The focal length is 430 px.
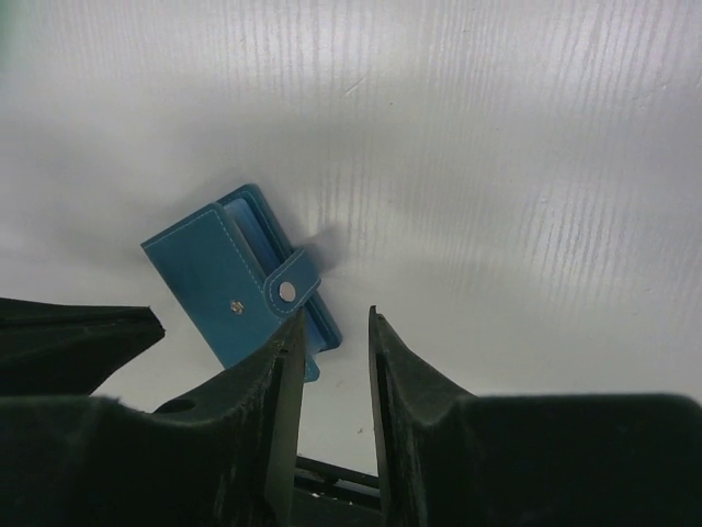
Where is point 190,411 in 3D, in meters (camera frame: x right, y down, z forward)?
(-0.027, 0.024, 0.071)

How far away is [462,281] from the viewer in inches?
8.61

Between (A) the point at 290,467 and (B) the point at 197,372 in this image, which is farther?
(B) the point at 197,372

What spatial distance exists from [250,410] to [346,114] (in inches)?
6.37

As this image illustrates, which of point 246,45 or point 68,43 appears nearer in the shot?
point 246,45

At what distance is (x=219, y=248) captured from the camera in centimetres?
22.8

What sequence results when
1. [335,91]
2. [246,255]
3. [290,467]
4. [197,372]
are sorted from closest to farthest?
[290,467] → [335,91] → [246,255] → [197,372]

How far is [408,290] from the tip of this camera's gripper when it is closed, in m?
0.087

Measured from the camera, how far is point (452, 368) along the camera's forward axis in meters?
0.239

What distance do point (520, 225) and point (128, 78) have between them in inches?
8.40

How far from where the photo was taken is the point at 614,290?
20.1 centimetres

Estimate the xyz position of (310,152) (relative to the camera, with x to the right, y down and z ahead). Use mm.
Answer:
(-21, -56, 214)

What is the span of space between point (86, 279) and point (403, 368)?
10.62 inches

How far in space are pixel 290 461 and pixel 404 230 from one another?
0.437 feet

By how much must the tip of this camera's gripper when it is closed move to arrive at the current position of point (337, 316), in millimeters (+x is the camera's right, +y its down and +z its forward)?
(-3, 9, 97)

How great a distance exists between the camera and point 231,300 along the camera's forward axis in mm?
234

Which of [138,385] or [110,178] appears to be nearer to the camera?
[110,178]

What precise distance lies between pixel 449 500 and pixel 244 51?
0.701 ft

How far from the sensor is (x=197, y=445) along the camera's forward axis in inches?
1.90

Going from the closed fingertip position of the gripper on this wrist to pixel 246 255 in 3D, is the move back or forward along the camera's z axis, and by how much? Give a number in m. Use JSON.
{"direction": "forward", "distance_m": 0.071}

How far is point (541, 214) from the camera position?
7.74 inches

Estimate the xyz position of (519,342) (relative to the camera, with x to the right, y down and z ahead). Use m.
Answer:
(0.086, 0.040, 0.223)

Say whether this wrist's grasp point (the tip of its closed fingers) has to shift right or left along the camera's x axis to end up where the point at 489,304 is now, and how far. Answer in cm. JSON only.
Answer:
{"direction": "right", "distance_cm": 7.5}

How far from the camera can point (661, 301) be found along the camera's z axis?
0.646 ft

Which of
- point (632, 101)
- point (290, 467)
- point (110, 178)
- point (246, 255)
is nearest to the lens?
point (290, 467)

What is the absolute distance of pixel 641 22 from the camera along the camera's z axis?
0.162 m
